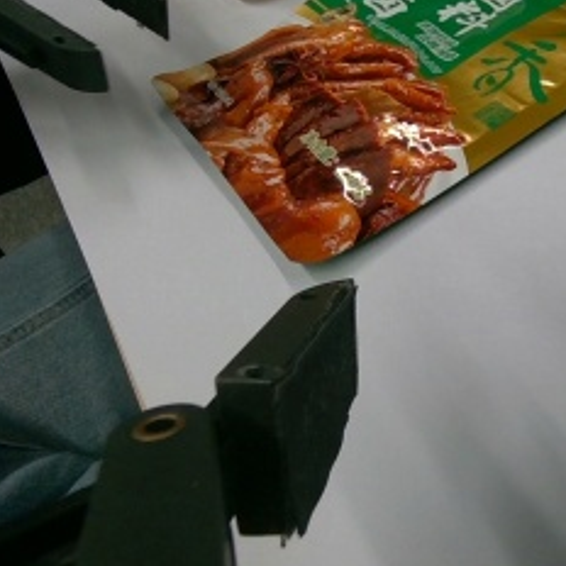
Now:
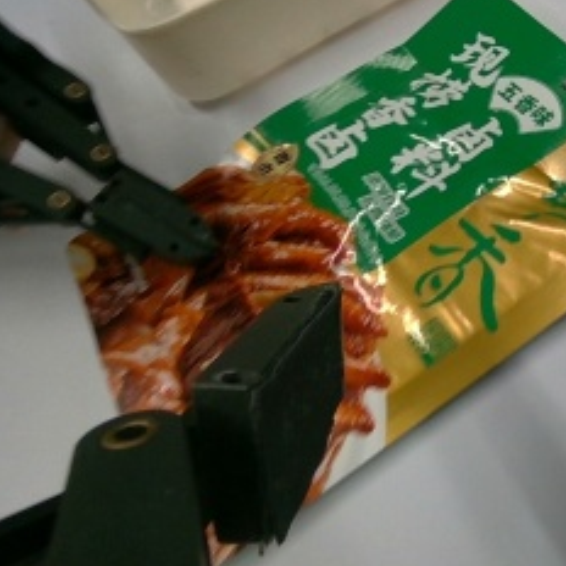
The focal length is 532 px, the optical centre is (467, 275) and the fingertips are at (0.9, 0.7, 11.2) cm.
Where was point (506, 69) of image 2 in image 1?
out of view
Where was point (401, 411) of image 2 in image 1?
[477, 154]
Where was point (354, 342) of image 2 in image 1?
[431, 117]
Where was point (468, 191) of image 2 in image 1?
[507, 26]
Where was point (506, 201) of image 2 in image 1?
[539, 28]
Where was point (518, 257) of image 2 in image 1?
[557, 59]
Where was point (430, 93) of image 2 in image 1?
out of view
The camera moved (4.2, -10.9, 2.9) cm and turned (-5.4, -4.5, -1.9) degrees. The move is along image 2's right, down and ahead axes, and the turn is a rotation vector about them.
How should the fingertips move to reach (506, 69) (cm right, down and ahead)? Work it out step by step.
Same point in image 1: out of view, so can't triangulate
Estimated depth ≈ 23.7 cm
Right of the camera = (x - centre x) × depth / focal length = (506 - 467) × 23.7 / 532 = 1.7 cm
Down from the camera = (y - centre y) × depth / focal length = (69 - 275) × 23.7 / 532 = -9.2 cm
Offset = (right, down, depth) - fingertips = (1.7, -9.2, 23.7) - (0.9, 0.7, 11.2) = (0.8, -9.9, 12.5) cm
Between the fingers? no
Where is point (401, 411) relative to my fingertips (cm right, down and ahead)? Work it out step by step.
Same point in image 1: (477, 154)
Lens distortion: small
Without the rotation = (477, 154) rotated by (5.4, 4.5, 1.9) degrees = (525, 100)
Parallax in y = 100 - 411 = -311 px
Pixels from centre = 100 - 275 = -175 px
Depth = (focal length × move down - pixels from centre × move ahead) / parallax = (532 × (-10.9) - (-175) × 2.9) / (-311) = (-5798.8 - (-507.5)) / (-311) = -5291.3 / (-311) = 17.0 cm
Right of the camera = (x - centre x) × depth / focal length = (401 - 467) × 17.0 / 532 = -2.1 cm
Down from the camera = (y - centre y) × depth / focal length = (411 - 275) × 17.0 / 532 = 4.3 cm
Offset = (right, down, depth) - fingertips = (-2.1, 4.3, 17.0) - (0.9, 0.7, 11.2) = (-3.0, 3.6, 5.8) cm
Between the fingers? no
